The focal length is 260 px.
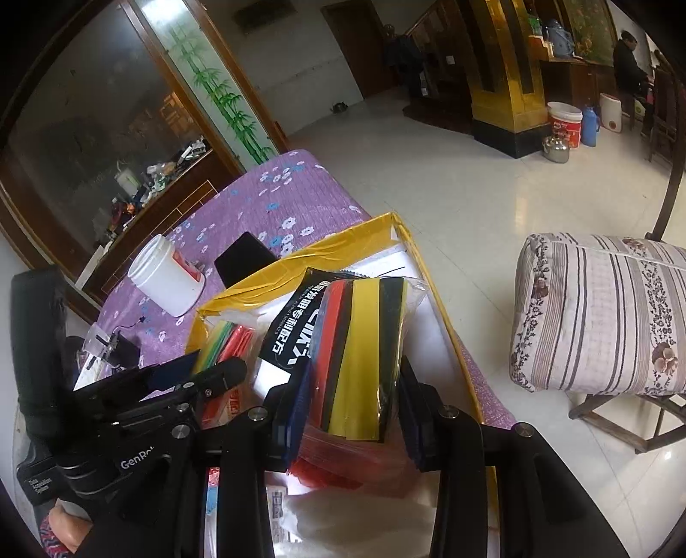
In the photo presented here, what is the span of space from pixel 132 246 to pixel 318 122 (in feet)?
12.213

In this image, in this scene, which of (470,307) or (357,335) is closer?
(357,335)

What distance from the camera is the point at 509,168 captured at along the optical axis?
1384 mm

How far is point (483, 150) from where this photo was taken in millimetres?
1598

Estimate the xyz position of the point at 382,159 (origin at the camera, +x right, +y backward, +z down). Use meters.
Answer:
(0.277, -2.005, -1.154)

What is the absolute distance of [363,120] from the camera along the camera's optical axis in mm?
2894

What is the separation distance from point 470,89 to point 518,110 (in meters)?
0.408

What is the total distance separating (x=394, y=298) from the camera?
124mm

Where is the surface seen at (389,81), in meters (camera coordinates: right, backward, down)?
(0.713, -3.506, -3.811)

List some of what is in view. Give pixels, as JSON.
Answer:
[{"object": "striped cushion", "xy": [600, 313]}]

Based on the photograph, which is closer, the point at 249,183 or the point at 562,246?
the point at 562,246

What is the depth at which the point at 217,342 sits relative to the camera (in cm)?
17.1

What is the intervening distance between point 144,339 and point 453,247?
4.071 feet

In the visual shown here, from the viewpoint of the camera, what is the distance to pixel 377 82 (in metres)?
3.493

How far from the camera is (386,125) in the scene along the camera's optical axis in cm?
250.5

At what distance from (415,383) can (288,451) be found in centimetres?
5.4

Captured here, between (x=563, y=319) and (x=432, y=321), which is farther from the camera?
(x=563, y=319)

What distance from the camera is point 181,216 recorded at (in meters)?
1.060
